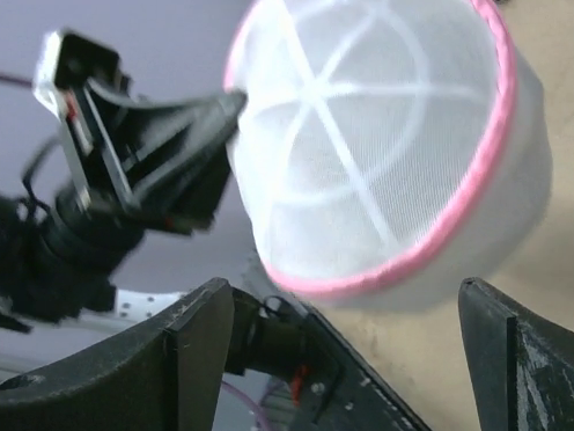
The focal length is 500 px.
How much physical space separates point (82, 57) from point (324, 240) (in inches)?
9.66

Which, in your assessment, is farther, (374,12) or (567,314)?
(567,314)

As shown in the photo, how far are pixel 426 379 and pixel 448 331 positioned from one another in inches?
1.78

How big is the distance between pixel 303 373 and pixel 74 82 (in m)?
0.38

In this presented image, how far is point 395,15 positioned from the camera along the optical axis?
0.20 metres

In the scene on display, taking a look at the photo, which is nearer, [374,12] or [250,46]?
[374,12]

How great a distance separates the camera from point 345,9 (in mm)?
216

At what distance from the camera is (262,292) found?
0.79 m

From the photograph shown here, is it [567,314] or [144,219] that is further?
[567,314]

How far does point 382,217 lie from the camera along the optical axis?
0.615 ft

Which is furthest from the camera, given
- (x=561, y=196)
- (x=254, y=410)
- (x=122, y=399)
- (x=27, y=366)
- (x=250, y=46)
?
(x=27, y=366)

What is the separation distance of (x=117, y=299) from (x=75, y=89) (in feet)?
0.91

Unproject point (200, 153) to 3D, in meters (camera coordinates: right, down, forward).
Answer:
(-0.043, -0.031, 0.267)

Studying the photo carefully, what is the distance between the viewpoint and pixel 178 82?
78.0 cm

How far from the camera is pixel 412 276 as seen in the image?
184mm

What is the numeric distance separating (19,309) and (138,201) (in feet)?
0.46

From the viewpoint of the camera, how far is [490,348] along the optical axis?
0.11 m

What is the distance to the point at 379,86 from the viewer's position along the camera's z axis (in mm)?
199

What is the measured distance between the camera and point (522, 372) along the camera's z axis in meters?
0.09

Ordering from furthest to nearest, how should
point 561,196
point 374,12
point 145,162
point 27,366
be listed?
1. point 27,366
2. point 561,196
3. point 145,162
4. point 374,12

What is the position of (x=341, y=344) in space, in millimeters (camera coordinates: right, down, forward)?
(61, 143, 549)

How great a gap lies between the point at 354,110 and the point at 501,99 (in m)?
0.06

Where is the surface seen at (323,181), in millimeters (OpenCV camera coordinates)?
(15, -14, 205)
